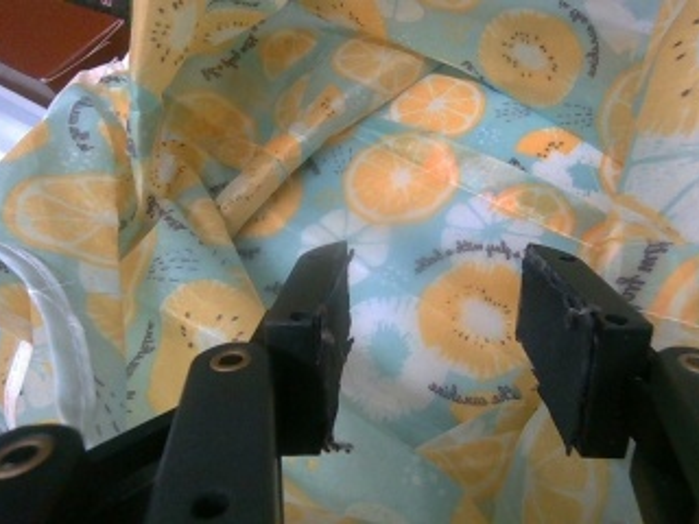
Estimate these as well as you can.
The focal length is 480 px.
(1) Find the depth of the spot at 486,252. In mm, please.
Solution: 191 mm
(2) Could you check if the fruit-print bag at 472,197 is closer to the camera than 510 mm?
Solution: yes
(3) Is it the case that the spot at 501,127 is closer to the camera than the spot at 643,348?
Solution: no
(4) I want the depth gap: how far behind the spot at 149,57 is the spot at 9,29? In mm, please.
Solution: 78 mm
(5) Give me the range from the camera to the spot at 121,234. In mm, please.
Solution: 156 mm
(6) So how far away from us is the spot at 413,370 in this picture? In mm, please.
Solution: 176 mm
(7) What is the true 3D distance from the spot at 486,252 to the fruit-print bag at 472,197? In mm, please.
Solution: 28 mm
